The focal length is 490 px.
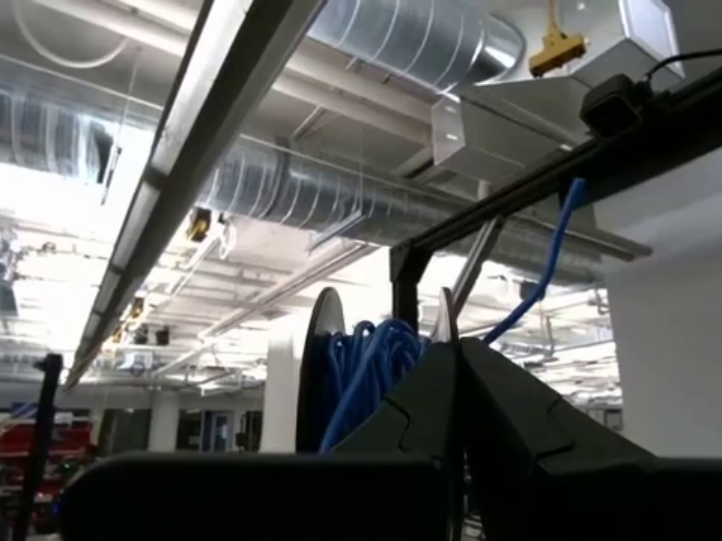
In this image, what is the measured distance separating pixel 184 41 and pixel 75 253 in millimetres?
2529

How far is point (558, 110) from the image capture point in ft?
5.93

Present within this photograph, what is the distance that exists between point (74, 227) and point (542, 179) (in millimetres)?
3949

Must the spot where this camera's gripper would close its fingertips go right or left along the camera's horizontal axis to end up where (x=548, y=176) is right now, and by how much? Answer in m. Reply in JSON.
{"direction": "right", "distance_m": 0.199}

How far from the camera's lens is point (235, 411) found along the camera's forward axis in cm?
512.6

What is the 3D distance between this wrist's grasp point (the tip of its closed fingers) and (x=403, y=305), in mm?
692

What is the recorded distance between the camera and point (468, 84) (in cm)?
168.8

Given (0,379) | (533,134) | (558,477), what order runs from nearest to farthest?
(558,477), (533,134), (0,379)

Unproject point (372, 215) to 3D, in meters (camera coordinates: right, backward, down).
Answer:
(0.079, -3.061, -0.342)

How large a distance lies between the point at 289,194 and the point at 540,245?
2.00 metres

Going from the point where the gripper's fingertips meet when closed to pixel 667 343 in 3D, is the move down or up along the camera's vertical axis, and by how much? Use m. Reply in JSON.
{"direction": "down", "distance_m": 0.494}

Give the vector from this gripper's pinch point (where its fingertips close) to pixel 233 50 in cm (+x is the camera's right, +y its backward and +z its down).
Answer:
(-30.7, -103.3, -52.3)

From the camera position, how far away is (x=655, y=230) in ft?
11.07

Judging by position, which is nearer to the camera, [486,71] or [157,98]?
[486,71]

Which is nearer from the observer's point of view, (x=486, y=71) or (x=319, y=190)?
(x=486, y=71)

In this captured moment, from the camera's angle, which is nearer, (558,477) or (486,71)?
(558,477)

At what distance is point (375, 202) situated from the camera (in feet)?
9.96

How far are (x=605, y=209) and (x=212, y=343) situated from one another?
4.06 metres

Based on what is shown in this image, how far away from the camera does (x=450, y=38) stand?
1.53 m

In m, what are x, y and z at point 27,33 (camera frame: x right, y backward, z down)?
(-1.250, -1.955, -0.894)

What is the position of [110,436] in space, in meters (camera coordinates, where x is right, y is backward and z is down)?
(-2.421, -4.937, 1.621)

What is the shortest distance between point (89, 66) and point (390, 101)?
1.28 meters

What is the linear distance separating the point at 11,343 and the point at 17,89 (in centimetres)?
409.5

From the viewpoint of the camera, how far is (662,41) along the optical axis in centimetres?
156.2

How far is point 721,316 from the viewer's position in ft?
9.74

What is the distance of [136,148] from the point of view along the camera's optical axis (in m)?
2.33

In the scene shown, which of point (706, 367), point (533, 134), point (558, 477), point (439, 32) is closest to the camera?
point (558, 477)
